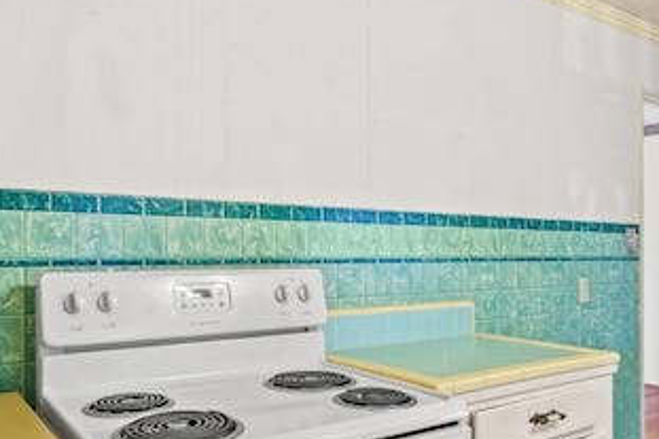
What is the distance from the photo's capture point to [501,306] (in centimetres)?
251

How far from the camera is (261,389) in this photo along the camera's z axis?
1.52 m

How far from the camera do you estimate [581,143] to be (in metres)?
2.87

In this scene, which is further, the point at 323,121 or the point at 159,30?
the point at 323,121

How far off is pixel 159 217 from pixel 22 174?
13.4 inches

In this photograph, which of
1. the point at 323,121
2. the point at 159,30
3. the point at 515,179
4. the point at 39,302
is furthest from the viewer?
the point at 515,179

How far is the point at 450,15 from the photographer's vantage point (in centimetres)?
240

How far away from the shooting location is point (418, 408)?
4.40ft

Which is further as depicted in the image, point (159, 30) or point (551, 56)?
point (551, 56)

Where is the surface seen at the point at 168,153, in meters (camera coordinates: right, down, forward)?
(-0.42, -0.17, 1.73)

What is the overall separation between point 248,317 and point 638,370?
2229 millimetres

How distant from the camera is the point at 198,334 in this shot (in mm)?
1593

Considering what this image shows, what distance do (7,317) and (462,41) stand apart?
1792 mm

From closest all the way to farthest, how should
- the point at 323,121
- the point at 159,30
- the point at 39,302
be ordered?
the point at 39,302 < the point at 159,30 < the point at 323,121

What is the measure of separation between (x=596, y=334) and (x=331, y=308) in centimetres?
149

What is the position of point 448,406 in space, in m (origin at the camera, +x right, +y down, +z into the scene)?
(0.26, 0.40, 1.39)

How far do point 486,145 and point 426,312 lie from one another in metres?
0.73

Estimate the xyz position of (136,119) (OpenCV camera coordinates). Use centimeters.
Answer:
(-49, -25, 168)

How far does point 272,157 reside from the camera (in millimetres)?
1918

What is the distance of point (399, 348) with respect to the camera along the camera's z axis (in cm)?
202

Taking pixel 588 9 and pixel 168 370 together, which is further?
pixel 588 9

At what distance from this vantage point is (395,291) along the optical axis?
2180mm

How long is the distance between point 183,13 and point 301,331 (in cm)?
92
